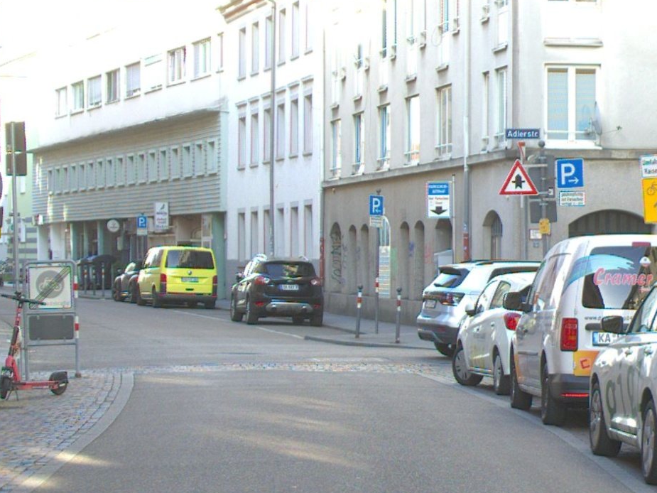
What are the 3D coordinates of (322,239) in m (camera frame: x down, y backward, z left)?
(-0.20, -72.21, 0.19)

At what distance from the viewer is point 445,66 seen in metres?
54.4

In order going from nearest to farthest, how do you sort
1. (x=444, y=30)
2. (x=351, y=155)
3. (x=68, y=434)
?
(x=68, y=434) < (x=444, y=30) < (x=351, y=155)

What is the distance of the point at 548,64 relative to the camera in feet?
151

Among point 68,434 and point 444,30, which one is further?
point 444,30

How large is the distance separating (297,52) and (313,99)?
291 centimetres

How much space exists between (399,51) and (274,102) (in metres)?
19.6

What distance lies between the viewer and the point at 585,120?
46255 millimetres

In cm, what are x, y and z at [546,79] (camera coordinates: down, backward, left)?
(-313, -4598, -413)

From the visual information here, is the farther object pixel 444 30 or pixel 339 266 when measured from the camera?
pixel 339 266

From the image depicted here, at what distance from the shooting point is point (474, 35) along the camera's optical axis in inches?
2023

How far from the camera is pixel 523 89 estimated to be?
1872 inches

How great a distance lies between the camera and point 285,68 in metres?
77.1

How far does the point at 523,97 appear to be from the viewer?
4755 cm

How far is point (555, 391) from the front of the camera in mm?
24144

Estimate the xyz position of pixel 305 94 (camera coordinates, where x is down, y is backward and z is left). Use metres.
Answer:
(-4.57, -73.95, 0.71)

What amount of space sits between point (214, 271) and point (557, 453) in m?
55.8

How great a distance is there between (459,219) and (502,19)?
5.73 meters

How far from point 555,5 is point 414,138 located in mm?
12148

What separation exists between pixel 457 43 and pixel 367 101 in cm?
1168

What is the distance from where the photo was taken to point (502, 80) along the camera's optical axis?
4880 centimetres

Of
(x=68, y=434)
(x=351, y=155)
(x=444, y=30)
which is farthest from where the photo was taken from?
(x=351, y=155)
